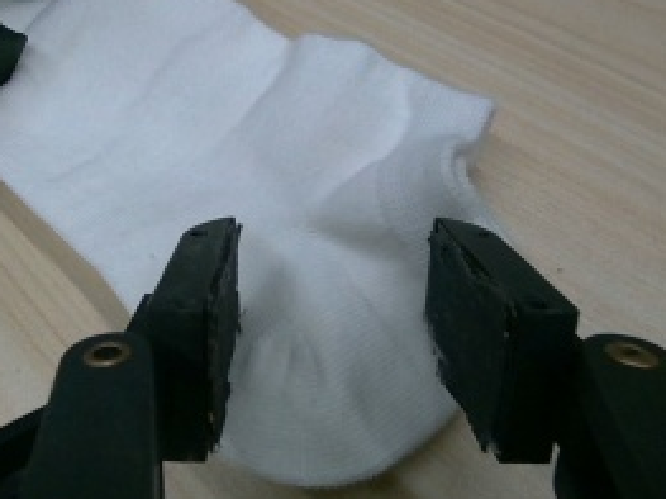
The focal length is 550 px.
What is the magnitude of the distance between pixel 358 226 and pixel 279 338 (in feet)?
0.083

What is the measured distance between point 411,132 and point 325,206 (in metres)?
0.022

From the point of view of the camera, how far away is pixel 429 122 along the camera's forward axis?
11.0 centimetres

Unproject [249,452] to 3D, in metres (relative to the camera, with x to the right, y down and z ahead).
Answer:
(-0.014, 0.033, 0.091)

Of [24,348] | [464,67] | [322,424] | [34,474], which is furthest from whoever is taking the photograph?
[464,67]

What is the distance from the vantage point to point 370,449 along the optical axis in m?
0.090

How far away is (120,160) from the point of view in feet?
0.430

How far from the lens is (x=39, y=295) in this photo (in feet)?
0.408

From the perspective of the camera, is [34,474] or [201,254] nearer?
[34,474]

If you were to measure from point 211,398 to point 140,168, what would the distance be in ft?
0.252

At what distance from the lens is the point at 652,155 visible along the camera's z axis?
13.6 centimetres

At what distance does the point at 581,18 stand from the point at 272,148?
10.1 cm

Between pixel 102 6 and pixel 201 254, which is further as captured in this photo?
pixel 102 6

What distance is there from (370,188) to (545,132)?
62 mm

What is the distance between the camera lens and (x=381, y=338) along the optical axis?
3.79 inches

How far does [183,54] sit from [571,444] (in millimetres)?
131

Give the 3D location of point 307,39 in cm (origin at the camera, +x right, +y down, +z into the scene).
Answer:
(-0.6, -5.2, 13.5)

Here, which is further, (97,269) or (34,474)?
(97,269)

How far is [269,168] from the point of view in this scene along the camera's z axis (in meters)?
0.120

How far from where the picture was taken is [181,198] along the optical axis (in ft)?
0.395

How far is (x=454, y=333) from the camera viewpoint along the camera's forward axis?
0.087 metres

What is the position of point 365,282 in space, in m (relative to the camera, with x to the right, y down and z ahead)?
(0.006, 0.006, 0.101)

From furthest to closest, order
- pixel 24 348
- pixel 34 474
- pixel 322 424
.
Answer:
pixel 24 348 → pixel 322 424 → pixel 34 474
